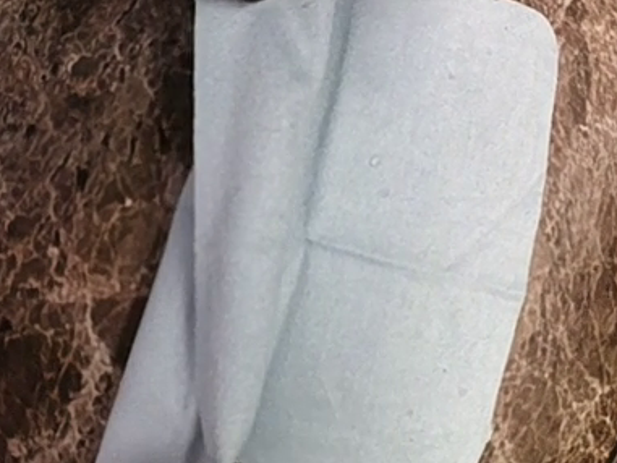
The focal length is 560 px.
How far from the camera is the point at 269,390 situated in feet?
0.391

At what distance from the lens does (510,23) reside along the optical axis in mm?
132

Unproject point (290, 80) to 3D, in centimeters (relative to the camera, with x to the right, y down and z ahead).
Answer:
(-0.3, -2.9, 10.5)

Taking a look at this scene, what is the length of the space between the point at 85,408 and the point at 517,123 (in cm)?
12.2

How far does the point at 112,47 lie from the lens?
0.389 ft

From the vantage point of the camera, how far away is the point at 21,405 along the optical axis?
0.366ft

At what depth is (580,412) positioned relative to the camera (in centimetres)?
13.0

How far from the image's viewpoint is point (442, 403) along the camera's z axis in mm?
124

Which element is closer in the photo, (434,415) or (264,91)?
(264,91)

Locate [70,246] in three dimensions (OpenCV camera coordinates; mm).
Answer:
(-52, 4, 115)

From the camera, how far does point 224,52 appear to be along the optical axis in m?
0.100

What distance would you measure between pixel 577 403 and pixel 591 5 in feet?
0.353

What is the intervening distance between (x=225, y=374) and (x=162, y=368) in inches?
0.69

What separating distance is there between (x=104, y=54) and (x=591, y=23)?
0.131m

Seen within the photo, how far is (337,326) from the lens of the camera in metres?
0.122

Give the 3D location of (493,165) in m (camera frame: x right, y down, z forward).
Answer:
(0.045, -0.015, 0.129)

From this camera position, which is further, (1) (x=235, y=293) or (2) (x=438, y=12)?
(2) (x=438, y=12)

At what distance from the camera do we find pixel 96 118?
11.7 centimetres

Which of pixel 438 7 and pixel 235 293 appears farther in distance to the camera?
pixel 438 7

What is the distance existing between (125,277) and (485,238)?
0.083m

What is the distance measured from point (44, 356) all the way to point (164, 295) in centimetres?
3.2
